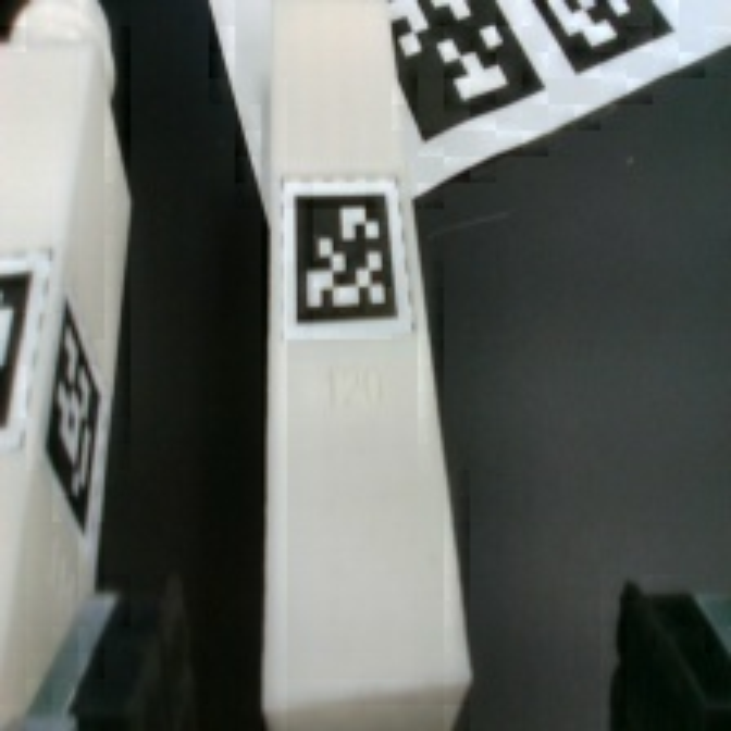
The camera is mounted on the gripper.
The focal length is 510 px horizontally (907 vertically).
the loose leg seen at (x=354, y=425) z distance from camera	9.0 centimetres
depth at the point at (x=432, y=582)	8.1 centimetres
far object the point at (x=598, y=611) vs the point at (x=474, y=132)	The point at (x=474, y=132)
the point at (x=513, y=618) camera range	11.4 centimetres
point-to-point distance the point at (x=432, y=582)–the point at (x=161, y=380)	8.0 centimetres
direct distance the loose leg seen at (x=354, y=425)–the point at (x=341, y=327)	1.3 centimetres
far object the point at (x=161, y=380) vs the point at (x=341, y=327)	The point at (x=161, y=380)
